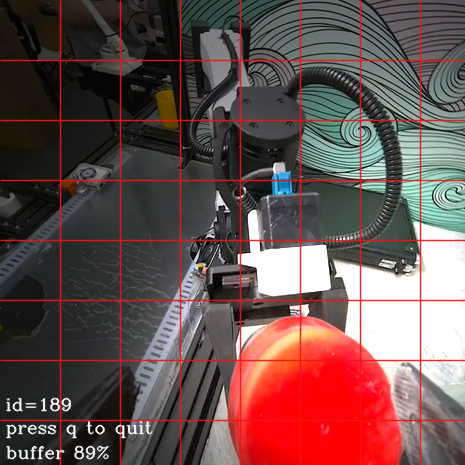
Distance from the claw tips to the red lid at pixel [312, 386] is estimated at 0.7 in.
